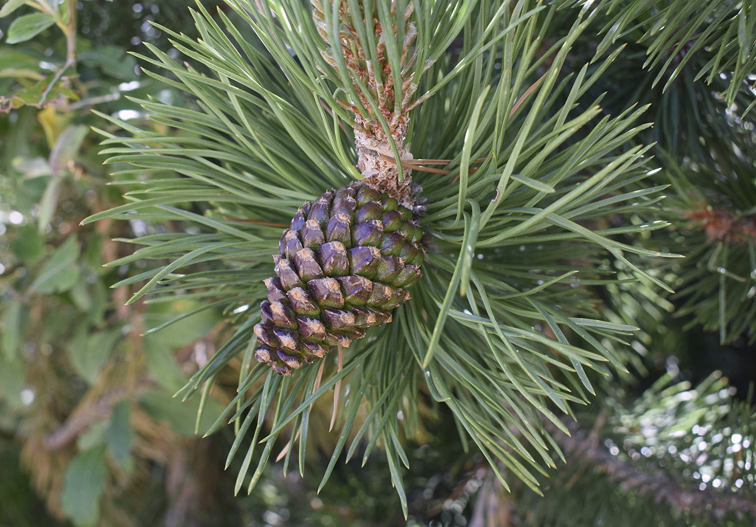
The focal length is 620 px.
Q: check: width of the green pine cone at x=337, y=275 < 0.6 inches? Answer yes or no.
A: No
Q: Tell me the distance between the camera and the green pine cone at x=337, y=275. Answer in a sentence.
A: From the lens, the green pine cone at x=337, y=275 is about 6.1 inches away.
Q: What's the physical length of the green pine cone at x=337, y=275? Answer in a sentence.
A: The longest side of the green pine cone at x=337, y=275 is approximately 2.0 inches.
